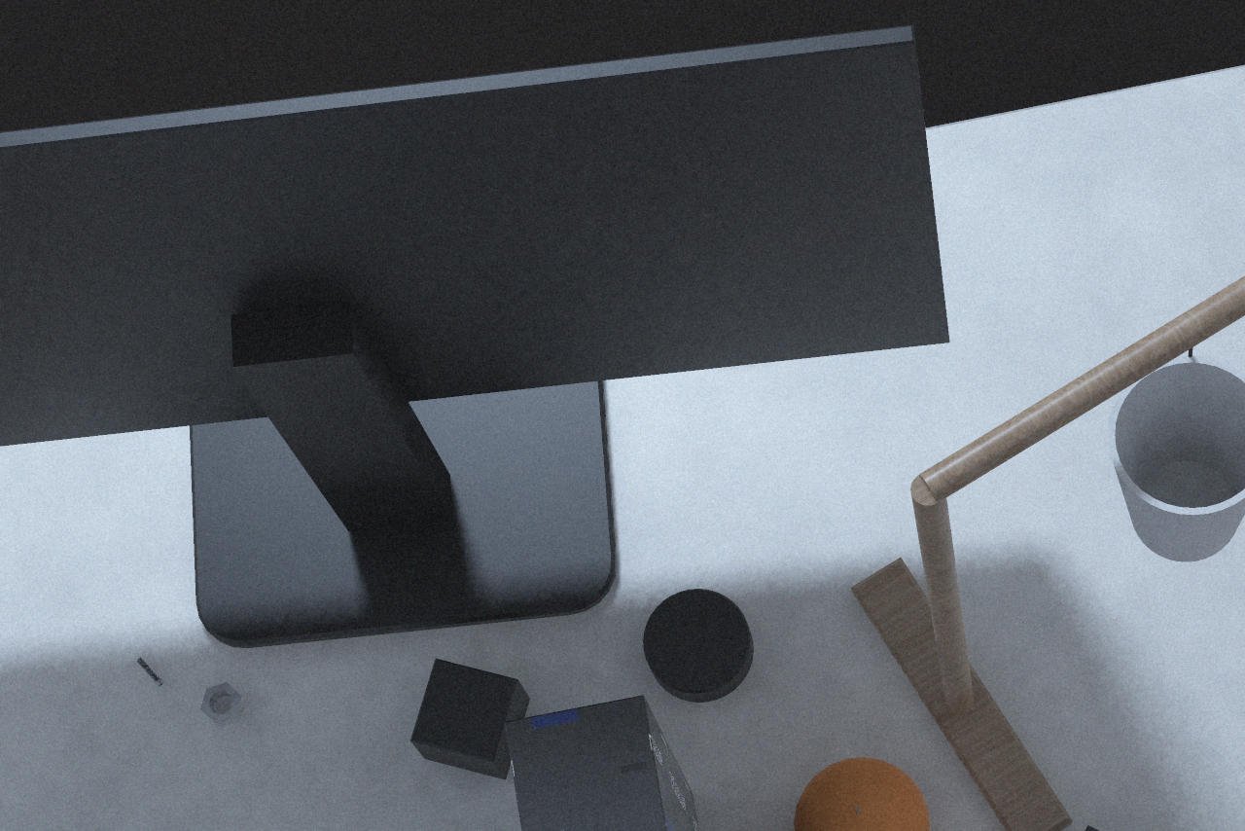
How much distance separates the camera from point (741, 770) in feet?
6.044

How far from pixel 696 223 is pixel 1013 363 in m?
0.352

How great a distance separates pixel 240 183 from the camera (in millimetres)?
1507

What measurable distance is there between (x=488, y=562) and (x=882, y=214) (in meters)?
0.378

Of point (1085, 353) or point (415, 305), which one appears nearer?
point (415, 305)

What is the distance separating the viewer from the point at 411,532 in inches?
74.47

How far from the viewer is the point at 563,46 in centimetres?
229.5

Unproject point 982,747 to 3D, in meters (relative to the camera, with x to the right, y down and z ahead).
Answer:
(0.179, 0.165, 1.819)

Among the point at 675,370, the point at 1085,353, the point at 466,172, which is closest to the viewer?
the point at 466,172

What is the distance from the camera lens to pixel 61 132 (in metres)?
1.454

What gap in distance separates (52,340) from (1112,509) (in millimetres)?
551

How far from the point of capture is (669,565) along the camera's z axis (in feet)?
6.167

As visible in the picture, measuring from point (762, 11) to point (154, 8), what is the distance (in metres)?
0.390

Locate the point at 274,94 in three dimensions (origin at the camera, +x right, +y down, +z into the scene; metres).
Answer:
(-0.218, -0.201, 2.294)

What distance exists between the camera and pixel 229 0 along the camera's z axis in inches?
85.00

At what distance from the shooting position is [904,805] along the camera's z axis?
1.771 m

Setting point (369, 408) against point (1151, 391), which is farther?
point (369, 408)
